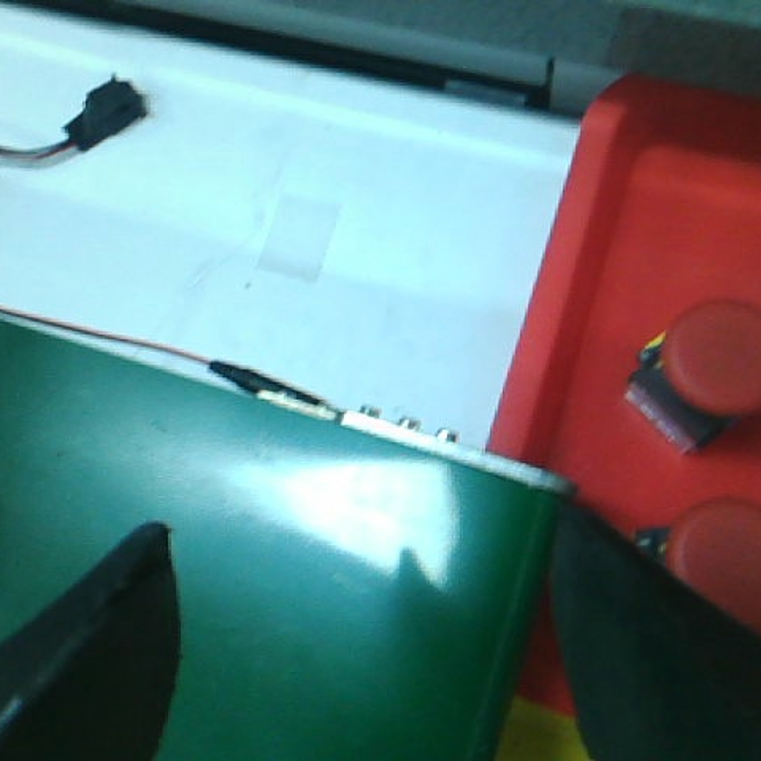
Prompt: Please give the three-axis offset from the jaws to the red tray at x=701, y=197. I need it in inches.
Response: Should be 5.6 inches right, 0.8 inches up and 9.5 inches forward.

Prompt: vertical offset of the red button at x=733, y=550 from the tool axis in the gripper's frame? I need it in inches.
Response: For the arm to point straight at the red button at x=733, y=550, its up/down shift in the end effector's frame is 2.4 inches down.

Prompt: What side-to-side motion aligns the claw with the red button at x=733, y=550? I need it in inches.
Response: Around 4.2 inches right.

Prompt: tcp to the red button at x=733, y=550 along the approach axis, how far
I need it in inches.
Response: About 3.8 inches.

